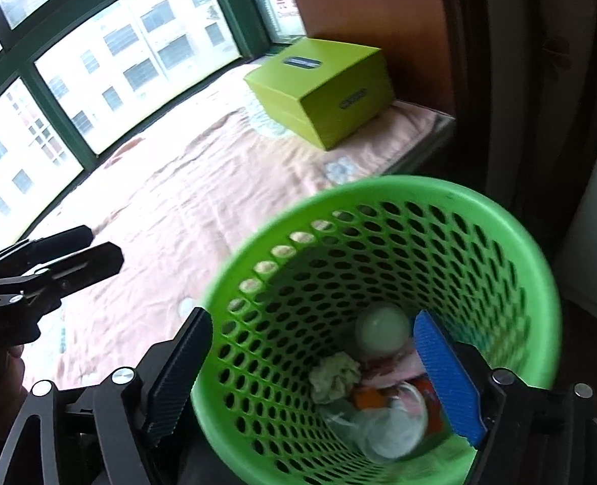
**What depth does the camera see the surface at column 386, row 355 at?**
355mm.

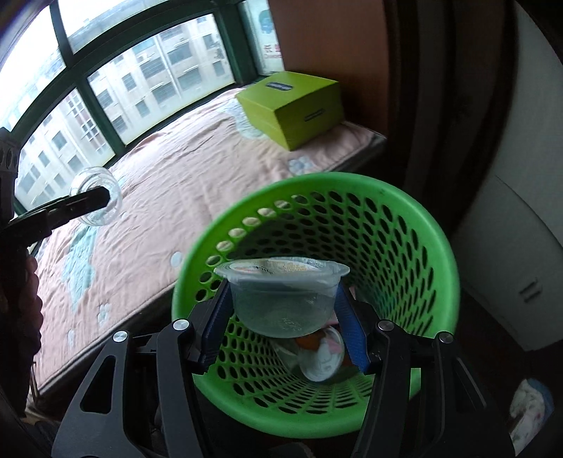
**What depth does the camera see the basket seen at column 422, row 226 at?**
179mm.

